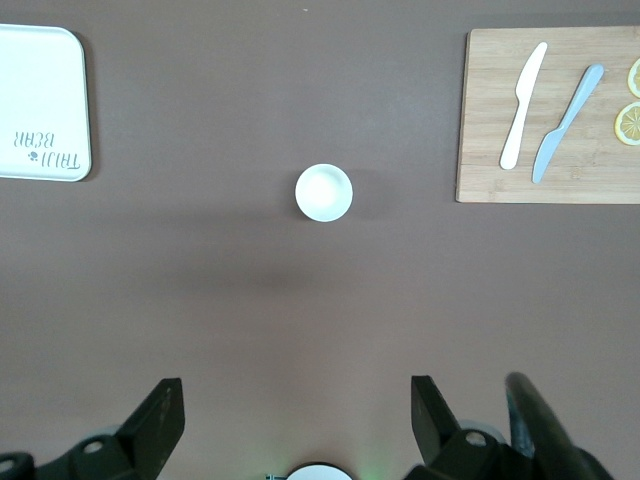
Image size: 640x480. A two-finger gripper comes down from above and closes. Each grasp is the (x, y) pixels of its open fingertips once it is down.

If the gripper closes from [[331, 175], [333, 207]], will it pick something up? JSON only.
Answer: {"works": false, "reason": "too_narrow"}

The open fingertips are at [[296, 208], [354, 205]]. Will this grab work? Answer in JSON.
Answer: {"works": true}

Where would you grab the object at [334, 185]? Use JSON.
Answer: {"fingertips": [[294, 197], [354, 202]]}

